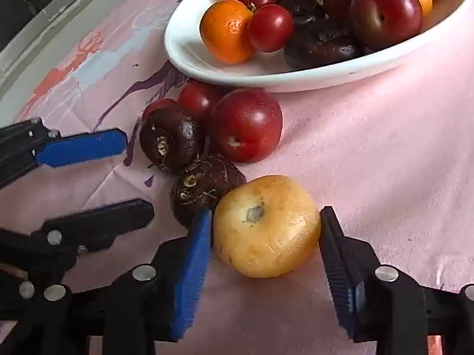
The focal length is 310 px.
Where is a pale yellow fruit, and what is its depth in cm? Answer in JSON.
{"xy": [268, 219], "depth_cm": 11.1}
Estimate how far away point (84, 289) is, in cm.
14.7
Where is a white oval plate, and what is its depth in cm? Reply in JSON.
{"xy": [188, 47], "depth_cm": 23.3}
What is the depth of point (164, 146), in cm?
17.0
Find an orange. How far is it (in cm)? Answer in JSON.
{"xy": [224, 22], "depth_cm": 18.8}
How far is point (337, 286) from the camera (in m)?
0.085
